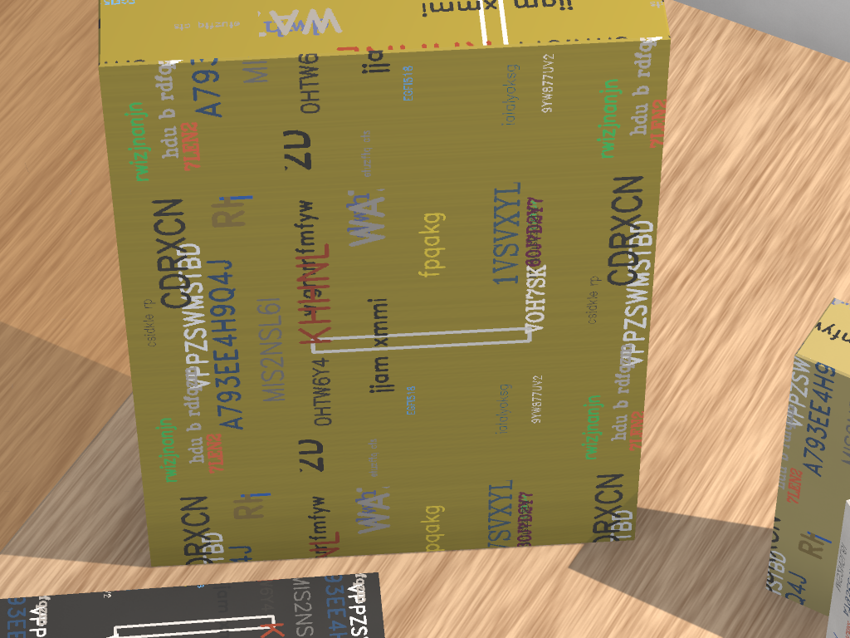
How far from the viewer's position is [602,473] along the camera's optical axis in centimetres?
134.3

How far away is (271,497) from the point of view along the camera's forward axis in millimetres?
1340

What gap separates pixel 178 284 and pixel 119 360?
135.0 centimetres

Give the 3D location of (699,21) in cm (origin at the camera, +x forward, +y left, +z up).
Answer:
(161.0, -14.0, 15.2)

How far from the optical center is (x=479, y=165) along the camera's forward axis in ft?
3.951

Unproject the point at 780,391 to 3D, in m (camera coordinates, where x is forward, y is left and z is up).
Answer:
(1.438, -0.162, -0.033)

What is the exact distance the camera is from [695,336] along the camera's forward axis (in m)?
1.461

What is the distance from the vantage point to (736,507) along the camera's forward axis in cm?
139.1

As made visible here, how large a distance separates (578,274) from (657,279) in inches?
9.40

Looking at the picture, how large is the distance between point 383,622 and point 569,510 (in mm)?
96

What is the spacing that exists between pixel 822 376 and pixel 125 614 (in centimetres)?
31.5

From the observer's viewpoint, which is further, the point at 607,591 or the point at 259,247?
the point at 607,591

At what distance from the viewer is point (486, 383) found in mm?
1296

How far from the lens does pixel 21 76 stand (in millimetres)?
2815

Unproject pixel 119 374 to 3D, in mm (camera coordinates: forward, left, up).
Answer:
(2571, 249, -45)

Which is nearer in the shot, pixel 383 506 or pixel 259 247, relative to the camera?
pixel 259 247

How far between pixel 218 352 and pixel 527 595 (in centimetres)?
18.7

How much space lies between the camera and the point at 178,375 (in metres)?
1.280

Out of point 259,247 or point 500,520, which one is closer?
point 259,247

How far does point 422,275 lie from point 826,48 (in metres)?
0.417

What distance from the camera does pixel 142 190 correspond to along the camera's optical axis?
3.943ft
